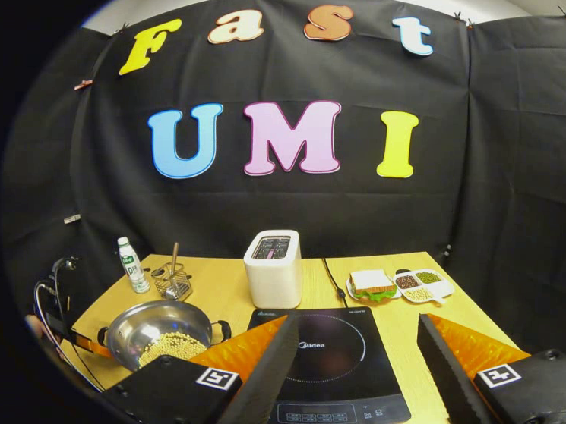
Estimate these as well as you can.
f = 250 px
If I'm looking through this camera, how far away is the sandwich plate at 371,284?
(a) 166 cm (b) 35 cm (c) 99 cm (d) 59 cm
d
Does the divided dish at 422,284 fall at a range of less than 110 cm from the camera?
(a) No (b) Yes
b
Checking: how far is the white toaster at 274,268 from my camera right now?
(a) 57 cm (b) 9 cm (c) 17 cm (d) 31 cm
a
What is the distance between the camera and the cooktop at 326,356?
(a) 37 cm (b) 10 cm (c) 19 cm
a
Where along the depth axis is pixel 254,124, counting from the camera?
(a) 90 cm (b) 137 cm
a
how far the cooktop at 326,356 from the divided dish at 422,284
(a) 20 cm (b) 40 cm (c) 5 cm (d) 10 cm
b
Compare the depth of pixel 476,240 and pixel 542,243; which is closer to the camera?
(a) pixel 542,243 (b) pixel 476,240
a
